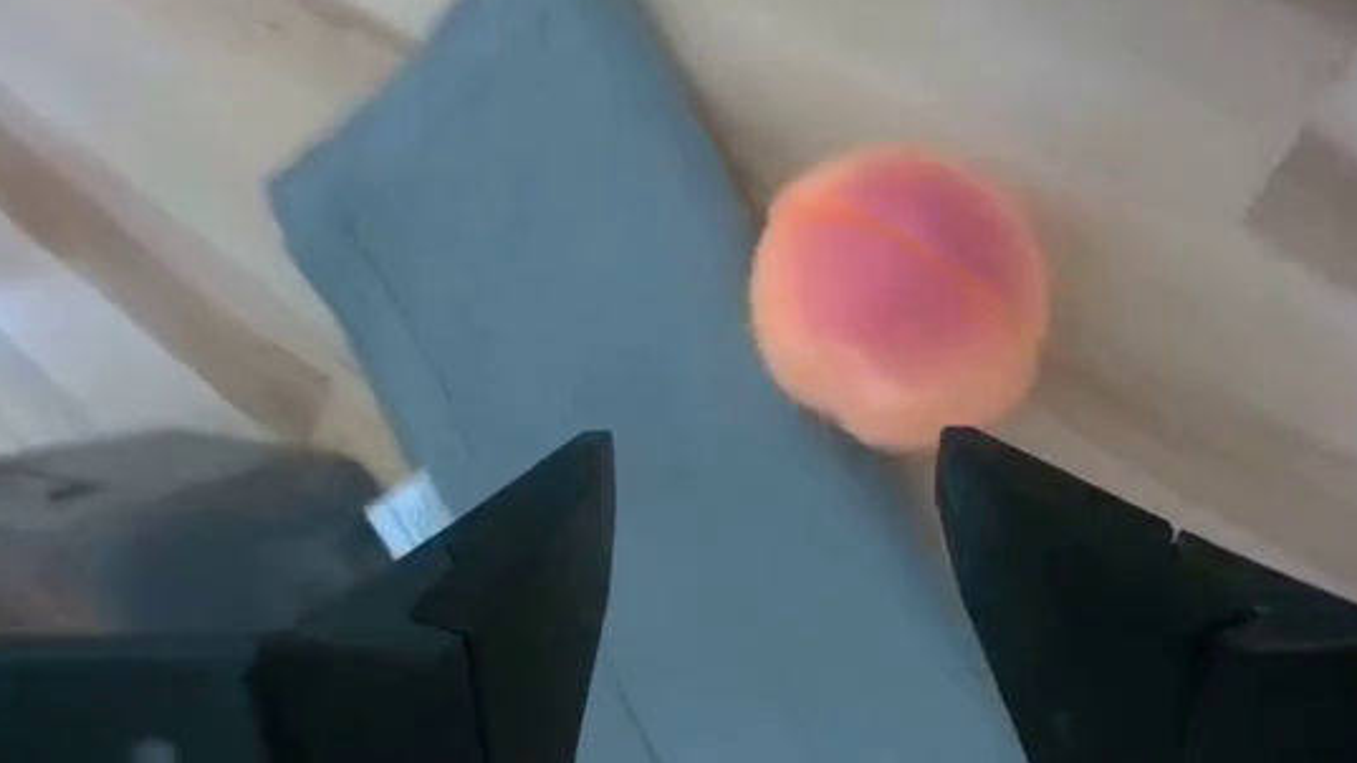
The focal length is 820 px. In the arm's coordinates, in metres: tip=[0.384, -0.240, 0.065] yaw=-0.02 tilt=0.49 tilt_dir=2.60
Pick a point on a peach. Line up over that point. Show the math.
Peach: at (903, 294)
Where the gripper would land: (849, 399)
Gap right in the picture ≈ 0.010 m
Gap up in the picture ≈ 0.020 m
Picture right, in the arm's axes = (cos(yaw), sin(yaw)) = (cos(-0.02), sin(-0.02)) = (1.000, -0.020)
Picture up, in the arm's axes = (-sin(yaw), cos(yaw)) = (0.020, 1.000)
Move = gap right * picture right + gap up * picture up = 0.010 * (1.000, -0.020) + 0.020 * (0.020, 1.000) = (0.010, 0.020) m
New position = tip + move = (0.384, -0.240) + (0.010, 0.020) = (0.394, -0.220) m
Distance to move = sqrt(0.010^2 + 0.020^2) = 0.022 m
Lined up before the move (within 0.02 m)? 0.022 >= 0.02, so no
